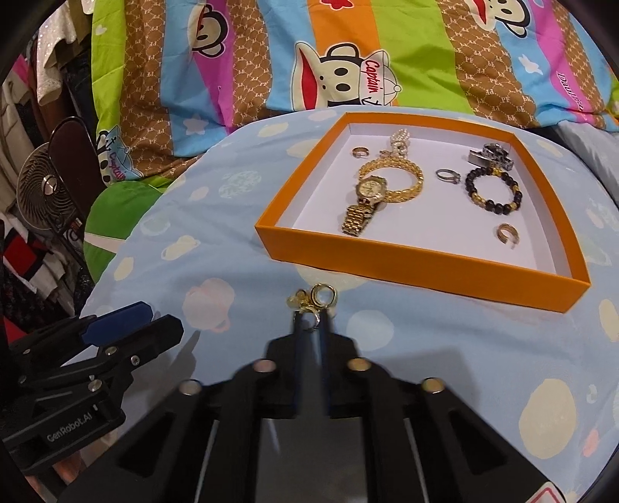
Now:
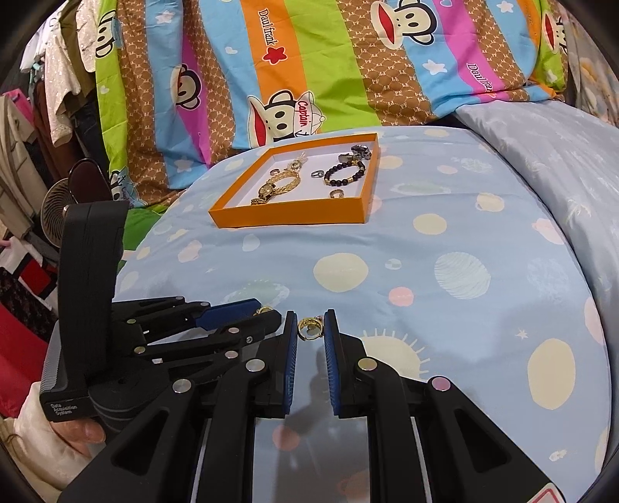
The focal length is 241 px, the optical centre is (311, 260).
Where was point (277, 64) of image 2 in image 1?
[340, 11]
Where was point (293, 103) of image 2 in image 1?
[359, 62]
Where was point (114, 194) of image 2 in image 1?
[101, 161]
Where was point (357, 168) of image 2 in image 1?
[506, 185]
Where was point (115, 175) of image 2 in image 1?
[102, 136]
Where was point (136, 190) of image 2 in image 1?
[130, 157]
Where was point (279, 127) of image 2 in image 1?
[339, 87]
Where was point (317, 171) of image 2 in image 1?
[445, 171]
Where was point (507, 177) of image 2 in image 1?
out of view
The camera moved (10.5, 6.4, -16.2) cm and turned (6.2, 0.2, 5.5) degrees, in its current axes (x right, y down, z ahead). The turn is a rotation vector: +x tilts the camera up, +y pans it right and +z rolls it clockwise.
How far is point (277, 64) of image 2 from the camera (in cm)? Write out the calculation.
Match in image 1: (340, 11)
Lens distortion: too large to triangulate
Estimated depth ~ 49.5 cm
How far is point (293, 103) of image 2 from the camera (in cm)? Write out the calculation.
Match in image 1: (359, 62)
Lens distortion: too large to triangulate
Estimated depth ~ 54.4 cm
